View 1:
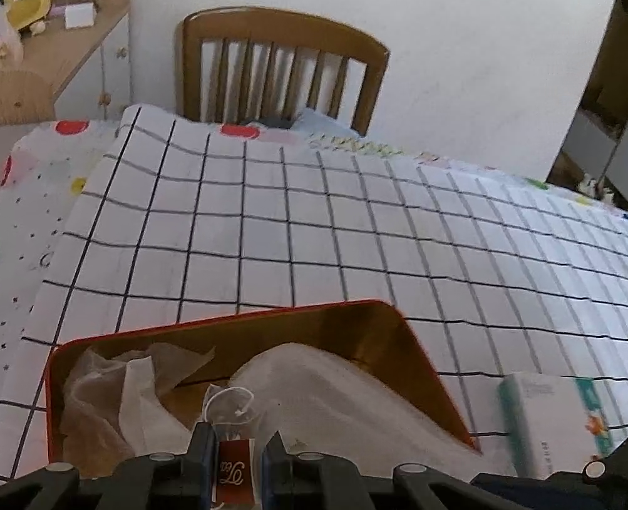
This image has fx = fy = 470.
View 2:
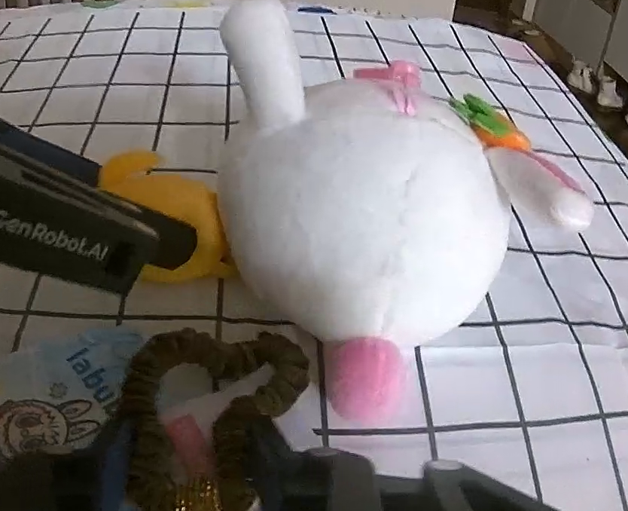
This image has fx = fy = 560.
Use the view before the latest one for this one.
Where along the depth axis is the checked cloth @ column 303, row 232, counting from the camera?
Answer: about 386 mm
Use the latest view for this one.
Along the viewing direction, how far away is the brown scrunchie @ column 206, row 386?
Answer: about 154 mm
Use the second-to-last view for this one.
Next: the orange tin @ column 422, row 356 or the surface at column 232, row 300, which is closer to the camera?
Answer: the orange tin @ column 422, row 356
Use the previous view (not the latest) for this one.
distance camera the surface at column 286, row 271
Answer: about 348 mm
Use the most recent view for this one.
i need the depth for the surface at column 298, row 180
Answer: about 167 mm
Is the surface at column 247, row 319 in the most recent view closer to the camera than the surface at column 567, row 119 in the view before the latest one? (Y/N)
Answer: Y
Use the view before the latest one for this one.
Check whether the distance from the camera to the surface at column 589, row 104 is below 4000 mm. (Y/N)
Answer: Y
